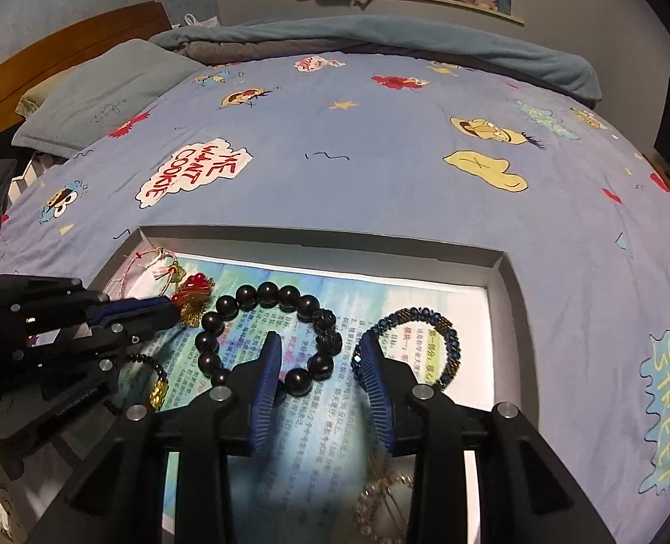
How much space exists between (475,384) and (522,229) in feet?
0.510

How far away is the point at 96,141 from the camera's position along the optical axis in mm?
451

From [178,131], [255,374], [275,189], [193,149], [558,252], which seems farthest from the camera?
[178,131]

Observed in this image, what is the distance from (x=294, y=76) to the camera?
1.879ft

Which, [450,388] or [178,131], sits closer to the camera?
[450,388]

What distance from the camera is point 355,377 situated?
14.8cm

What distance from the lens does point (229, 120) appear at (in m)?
0.421

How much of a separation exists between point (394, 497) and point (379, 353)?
78 millimetres

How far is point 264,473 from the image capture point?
0.115 meters

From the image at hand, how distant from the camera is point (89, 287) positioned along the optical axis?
166mm

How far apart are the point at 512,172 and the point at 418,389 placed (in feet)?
1.005

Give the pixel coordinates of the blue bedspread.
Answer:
(368, 163)

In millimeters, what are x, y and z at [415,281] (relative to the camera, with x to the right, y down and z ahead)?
(53, 6, 182)

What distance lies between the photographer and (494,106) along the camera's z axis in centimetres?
42.7

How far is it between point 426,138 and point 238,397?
0.358m

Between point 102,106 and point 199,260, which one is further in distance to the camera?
point 102,106

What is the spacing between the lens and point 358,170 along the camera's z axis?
0.281 metres

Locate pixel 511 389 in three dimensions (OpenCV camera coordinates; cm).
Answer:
(9.1, 6.0, 11.6)
